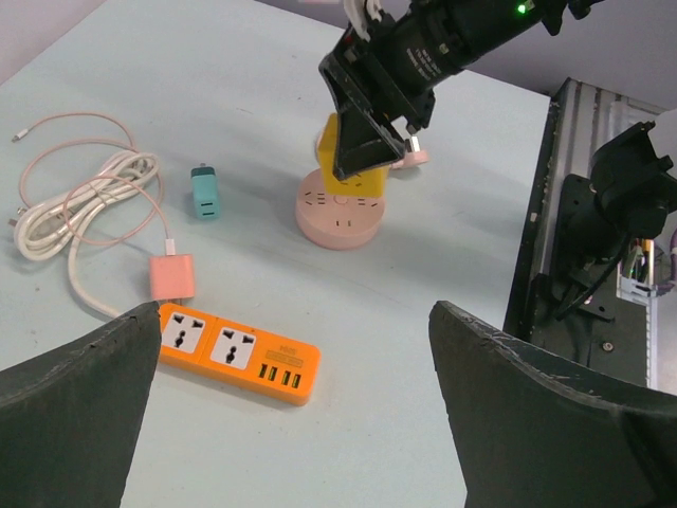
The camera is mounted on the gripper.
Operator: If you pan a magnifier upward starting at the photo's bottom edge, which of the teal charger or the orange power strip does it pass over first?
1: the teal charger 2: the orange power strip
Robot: 2
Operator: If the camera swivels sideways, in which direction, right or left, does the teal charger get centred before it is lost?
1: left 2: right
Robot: 1
